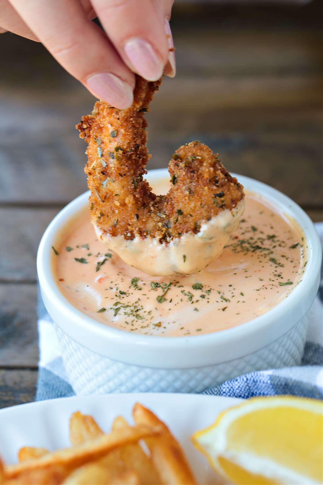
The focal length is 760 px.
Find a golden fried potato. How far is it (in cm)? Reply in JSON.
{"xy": [84, 450], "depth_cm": 18.4}
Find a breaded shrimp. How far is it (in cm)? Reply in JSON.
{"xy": [148, 213], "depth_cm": 23.6}
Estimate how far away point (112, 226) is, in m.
0.23
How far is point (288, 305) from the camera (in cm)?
22.7
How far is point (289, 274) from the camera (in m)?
0.24
